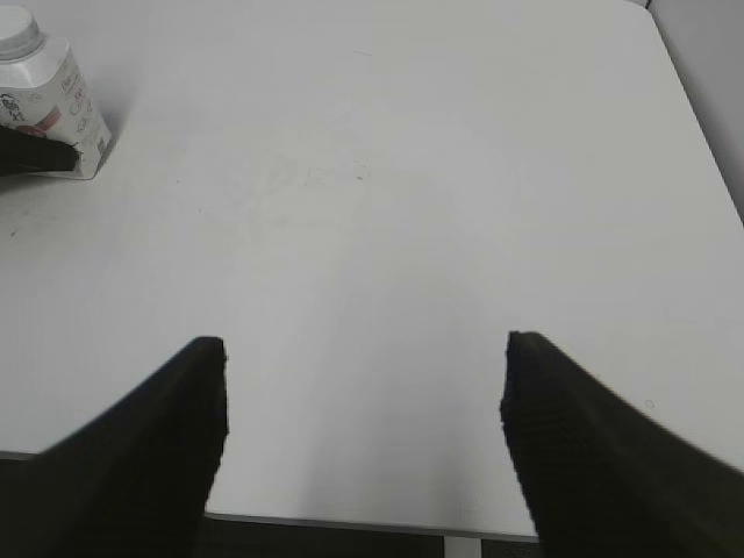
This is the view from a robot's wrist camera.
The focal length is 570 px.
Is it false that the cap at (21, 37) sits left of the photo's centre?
no
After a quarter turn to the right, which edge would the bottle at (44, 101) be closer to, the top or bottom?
top
